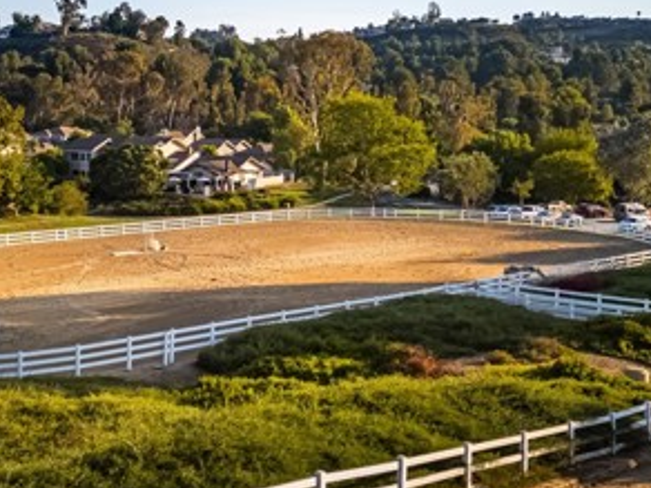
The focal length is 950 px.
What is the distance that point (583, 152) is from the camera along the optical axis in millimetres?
79351

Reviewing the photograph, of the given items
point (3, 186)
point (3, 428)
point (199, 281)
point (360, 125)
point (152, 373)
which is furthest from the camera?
point (360, 125)

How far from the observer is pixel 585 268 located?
144 feet

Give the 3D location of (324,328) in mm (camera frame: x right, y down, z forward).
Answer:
(-76, 2217, 25718)

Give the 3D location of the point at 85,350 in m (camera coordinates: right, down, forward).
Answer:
(-5.98, 2.67, 23.54)

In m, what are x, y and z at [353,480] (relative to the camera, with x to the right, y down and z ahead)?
(0.33, 3.03, 12.74)

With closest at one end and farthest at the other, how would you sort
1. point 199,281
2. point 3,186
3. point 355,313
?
1. point 355,313
2. point 199,281
3. point 3,186

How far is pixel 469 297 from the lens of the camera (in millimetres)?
31709

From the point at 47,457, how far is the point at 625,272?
30.1m

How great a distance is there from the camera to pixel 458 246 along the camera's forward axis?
55877 mm

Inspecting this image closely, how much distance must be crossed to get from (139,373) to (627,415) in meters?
11.5

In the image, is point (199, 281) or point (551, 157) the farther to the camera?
point (551, 157)

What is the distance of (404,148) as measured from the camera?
7572 cm

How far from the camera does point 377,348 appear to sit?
23574 mm

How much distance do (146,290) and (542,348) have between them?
60.1 feet

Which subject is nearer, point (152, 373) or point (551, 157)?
point (152, 373)

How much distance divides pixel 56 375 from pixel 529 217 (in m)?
48.7

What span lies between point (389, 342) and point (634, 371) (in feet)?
18.5

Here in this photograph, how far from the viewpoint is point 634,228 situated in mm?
59905

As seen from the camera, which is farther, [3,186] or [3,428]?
[3,186]

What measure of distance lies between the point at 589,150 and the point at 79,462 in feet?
244

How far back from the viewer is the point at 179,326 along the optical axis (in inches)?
1227

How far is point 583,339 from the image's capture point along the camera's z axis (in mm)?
26394
